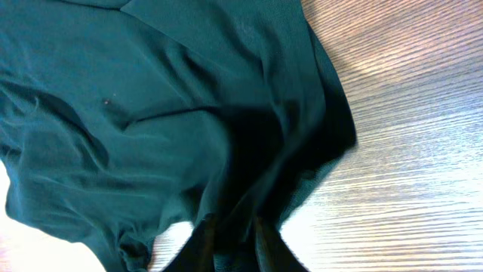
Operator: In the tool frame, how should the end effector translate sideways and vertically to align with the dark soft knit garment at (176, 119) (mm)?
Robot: 74 mm left, 31 mm down.
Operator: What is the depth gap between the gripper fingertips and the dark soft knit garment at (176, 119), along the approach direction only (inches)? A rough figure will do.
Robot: 8 in.
